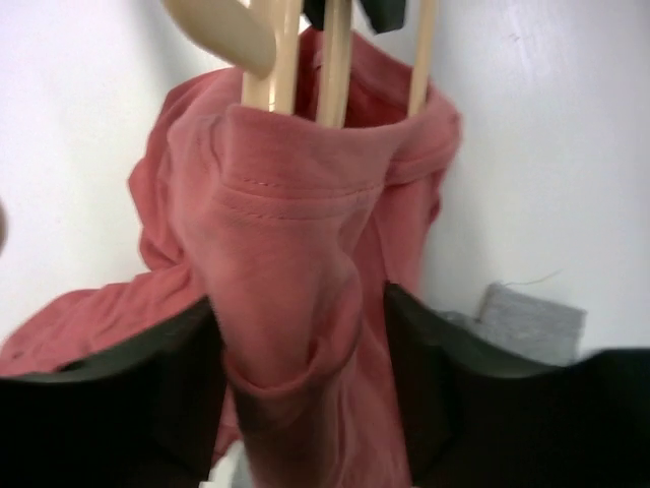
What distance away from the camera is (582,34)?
25.4 centimetres

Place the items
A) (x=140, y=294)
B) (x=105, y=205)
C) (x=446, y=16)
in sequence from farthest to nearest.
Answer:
1. (x=105, y=205)
2. (x=140, y=294)
3. (x=446, y=16)

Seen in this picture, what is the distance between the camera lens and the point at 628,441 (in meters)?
0.034

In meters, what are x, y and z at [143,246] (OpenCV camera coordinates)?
(-0.136, 0.001, 0.292)

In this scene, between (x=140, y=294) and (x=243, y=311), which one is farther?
(x=140, y=294)

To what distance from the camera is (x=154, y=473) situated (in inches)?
3.19

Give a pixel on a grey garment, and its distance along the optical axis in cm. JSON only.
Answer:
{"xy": [533, 320], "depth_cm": 27.1}

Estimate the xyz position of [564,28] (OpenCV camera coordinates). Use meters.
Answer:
(0.152, -0.139, 0.255)

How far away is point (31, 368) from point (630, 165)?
467 mm

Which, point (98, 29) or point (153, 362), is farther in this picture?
point (98, 29)

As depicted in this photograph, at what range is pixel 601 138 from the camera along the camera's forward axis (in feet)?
0.857

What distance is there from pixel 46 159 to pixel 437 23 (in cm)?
31.8

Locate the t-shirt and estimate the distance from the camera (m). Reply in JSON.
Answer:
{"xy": [284, 224], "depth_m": 0.086}

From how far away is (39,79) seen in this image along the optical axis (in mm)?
311

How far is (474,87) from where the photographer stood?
0.878 ft

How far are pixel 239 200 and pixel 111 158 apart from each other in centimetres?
28.0

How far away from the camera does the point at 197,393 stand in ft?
0.347

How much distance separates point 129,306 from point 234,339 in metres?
0.233

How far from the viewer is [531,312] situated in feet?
0.895
